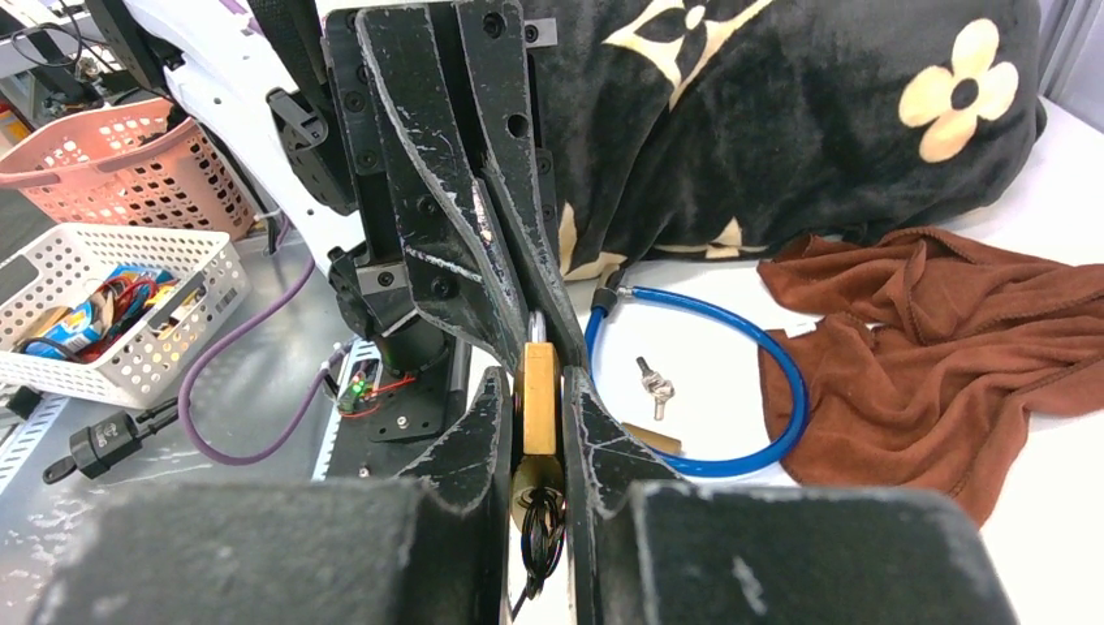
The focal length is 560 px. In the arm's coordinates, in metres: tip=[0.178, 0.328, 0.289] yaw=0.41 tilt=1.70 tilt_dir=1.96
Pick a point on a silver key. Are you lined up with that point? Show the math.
Silver key: pixel (656, 384)
Where the gripper would land if lowered vertically: (543, 377)
Gap right in the image ≈ 0.044 m
Gap up in the image ≈ 0.211 m
Image right, in the arm's axes = (cos(yaw), sin(yaw)) = (cos(0.41), sin(0.41)) = (0.917, 0.399)
Image up, in the arm's axes = (-sin(yaw), cos(yaw)) = (-0.399, 0.917)
Move = gap right · image right + gap up · image up = 0.044 · (0.917, 0.399) + 0.211 · (-0.399, 0.917) = (-0.044, 0.211) m
Goal = tip + move = (0.178, 0.328) + (-0.044, 0.211) = (0.134, 0.539) m
Distance to move = √((-0.044)² + 0.211²) = 0.216 m
Lined up (within 0.02 m)? 0.216 ≥ 0.02, so no
